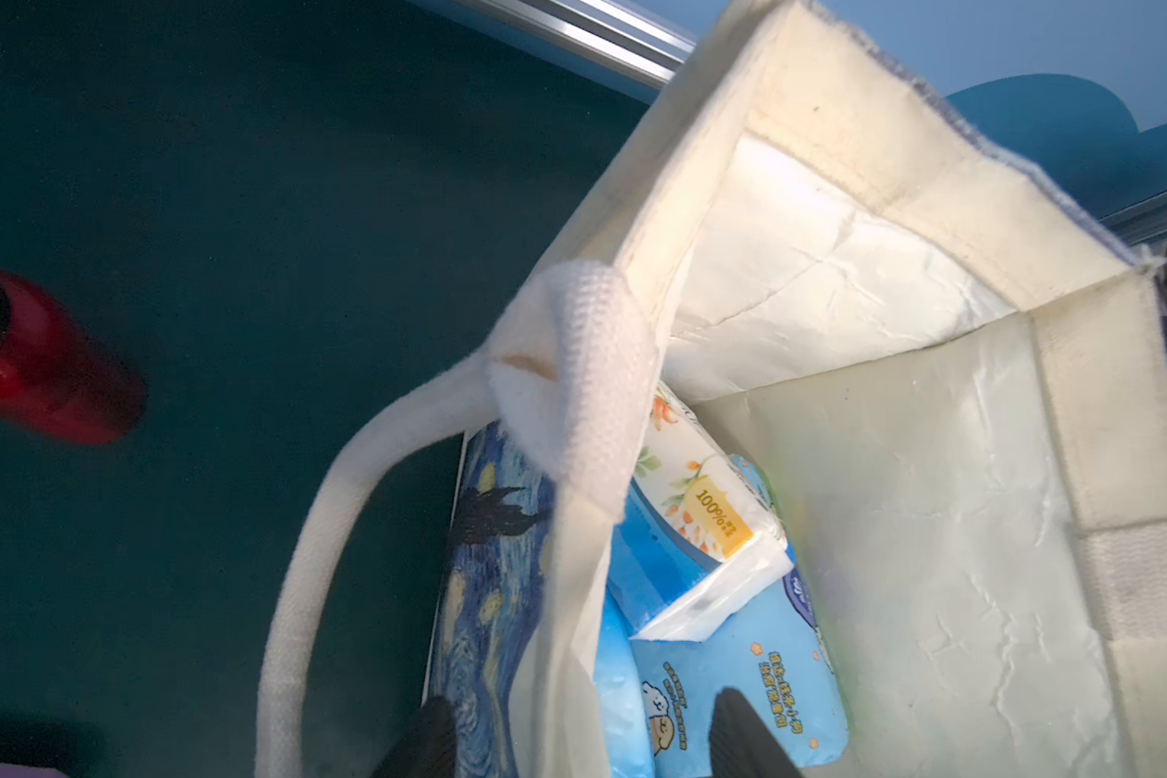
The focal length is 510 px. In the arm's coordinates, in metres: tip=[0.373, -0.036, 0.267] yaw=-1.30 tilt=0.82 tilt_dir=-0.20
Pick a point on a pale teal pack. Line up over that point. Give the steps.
Pale teal pack: at (747, 669)
Spot straight below the gripper: (456, 618)
Error right in the picture ≈ 0.133 m
Error up in the picture ≈ -0.028 m
Picture right, in the arm's axes = (cos(yaw), sin(yaw)) = (cos(-1.30), sin(-1.30)) = (0.267, -0.964)
Picture up, in the arm's axes = (-sin(yaw), cos(yaw)) = (0.964, 0.267)
Move = error right × picture right + error up × picture up = 0.133 × (0.267, -0.964) + (-0.028) × (0.964, 0.267) = (0.009, -0.136) m
New position = tip + move = (0.373, -0.036) + (0.009, -0.136) = (0.382, -0.172) m
Length of the move = √(0.009² + (-0.136)²) = 0.136 m
Lined up already (within 0.02 m)? 0.136 ≥ 0.02, so no
